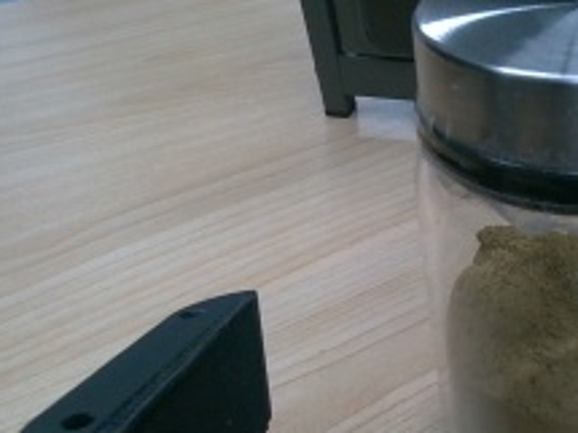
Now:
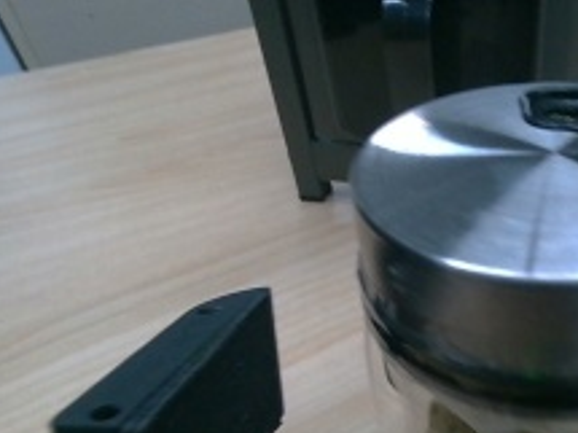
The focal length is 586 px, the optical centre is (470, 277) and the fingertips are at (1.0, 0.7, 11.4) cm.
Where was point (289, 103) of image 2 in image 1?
[318, 19]
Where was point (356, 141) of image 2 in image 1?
[381, 55]
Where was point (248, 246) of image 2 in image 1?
[279, 155]
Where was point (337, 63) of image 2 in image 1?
out of view
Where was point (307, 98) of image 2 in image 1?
[336, 16]
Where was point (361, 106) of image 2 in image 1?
[387, 24]
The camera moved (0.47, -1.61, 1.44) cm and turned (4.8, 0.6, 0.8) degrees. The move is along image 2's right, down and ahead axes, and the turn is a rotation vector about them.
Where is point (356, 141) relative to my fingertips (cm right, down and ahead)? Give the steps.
In image 1: (381, 55)
Lens distortion: small
Without the rotation = (381, 55) rotated by (-4.8, -0.6, -0.8) degrees = (375, 110)
Shift in y = 110 − 141 = -31 px
Pixels from centre = 110 − 277 = -167 px
Depth = (focal length × move down − pixels from centre × move ahead) / shift = (586 × (-1.61) − (-167) × 1.44) / (-31) = (-943.46 − (-240.48)) / (-31) = -702.98 / (-31) = 22.7 cm
Right of the camera = (x − centre x) × depth / focal length = (356 − 470) × 22.7 / 586 = -4.4 cm
Down from the camera = (y − centre y) × depth / focal length = (141 − 277) × 22.7 / 586 = -5.3 cm
From the fingertips = (right, down, depth) − fingertips = (-4.4, -5.3, 22.7) − (1.0, 0.7, 11.4) = (-5.4, -6.0, 11.3) cm
Would the fingertips close on that exact spot? no
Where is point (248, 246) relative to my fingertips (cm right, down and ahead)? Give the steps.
In image 1: (279, 155)
Lens distortion: small
Without the rotation = (279, 155) rotated by (-4.8, -0.6, -0.8) degrees = (274, 208)
Shift in y = 208 − 246 = -38 px
Pixels from centre = 208 − 277 = -69 px
Depth = (focal length × move down − pixels from centre × move ahead) / shift = (586 × (-1.61) − (-69) × 1.44) / (-38) = (-943.46 − (-99.36)) / (-38) = -844.1 / (-38) = 22.2 cm
Right of the camera = (x − centre x) × depth / focal length = (248 − 470) × 22.2 / 586 = -8.4 cm
Down from the camera = (y − centre y) × depth / focal length = (246 − 277) × 22.2 / 586 = -1.2 cm
From the fingertips = (right, down, depth) − fingertips = (-8.4, -1.2, 22.2) − (1.0, 0.7, 11.4) = (-9.4, -1.9, 10.8) cm
Would the fingertips close on that exact spot? no
